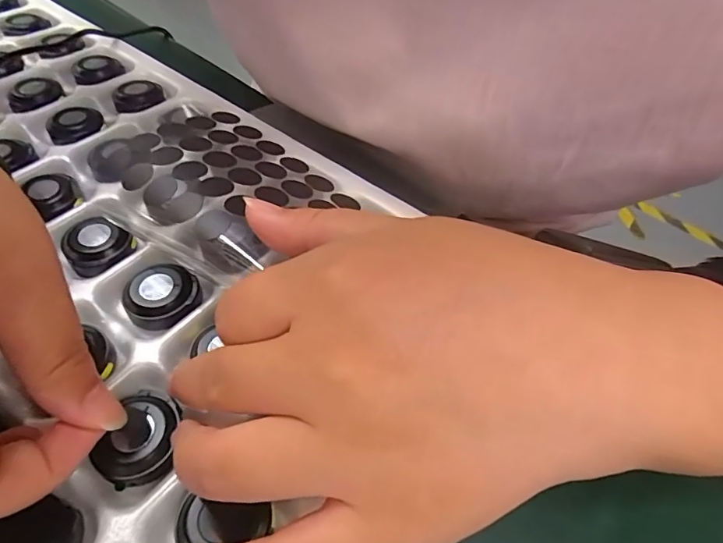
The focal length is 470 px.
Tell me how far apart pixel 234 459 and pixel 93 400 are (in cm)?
6.3

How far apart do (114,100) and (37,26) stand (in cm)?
11.4

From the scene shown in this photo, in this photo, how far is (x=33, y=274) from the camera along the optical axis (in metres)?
0.134

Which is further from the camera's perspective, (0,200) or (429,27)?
(429,27)

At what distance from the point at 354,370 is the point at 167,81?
26.8 cm

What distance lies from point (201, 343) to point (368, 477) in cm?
10.1

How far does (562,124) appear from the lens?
20.2 cm

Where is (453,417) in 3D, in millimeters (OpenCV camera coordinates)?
(22, 34, 111)

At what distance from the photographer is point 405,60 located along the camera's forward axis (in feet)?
0.718

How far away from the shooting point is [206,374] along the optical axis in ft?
0.443

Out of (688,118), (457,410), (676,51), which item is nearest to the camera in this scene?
(457,410)

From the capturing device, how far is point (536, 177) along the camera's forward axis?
236 millimetres

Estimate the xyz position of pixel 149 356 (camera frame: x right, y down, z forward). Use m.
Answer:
(-0.082, 0.033, 0.183)

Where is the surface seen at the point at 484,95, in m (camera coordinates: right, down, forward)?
(0.054, -0.077, 0.207)

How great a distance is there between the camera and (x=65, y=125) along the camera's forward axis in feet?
0.878

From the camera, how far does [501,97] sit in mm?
203

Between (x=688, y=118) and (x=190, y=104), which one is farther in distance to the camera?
(x=190, y=104)

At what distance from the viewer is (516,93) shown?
0.650 ft

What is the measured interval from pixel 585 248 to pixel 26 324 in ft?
0.615

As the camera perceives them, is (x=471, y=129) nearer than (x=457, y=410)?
No

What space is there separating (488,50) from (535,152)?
1.98 inches

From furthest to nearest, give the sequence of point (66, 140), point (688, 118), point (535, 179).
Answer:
point (66, 140), point (535, 179), point (688, 118)

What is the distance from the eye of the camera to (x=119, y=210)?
0.763 feet
